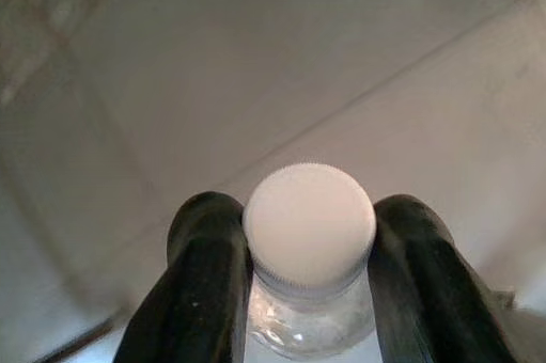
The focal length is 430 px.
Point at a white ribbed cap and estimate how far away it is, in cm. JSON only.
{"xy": [309, 215], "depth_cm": 8.9}
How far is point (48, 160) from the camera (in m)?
0.761
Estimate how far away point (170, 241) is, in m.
0.094
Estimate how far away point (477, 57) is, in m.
0.533
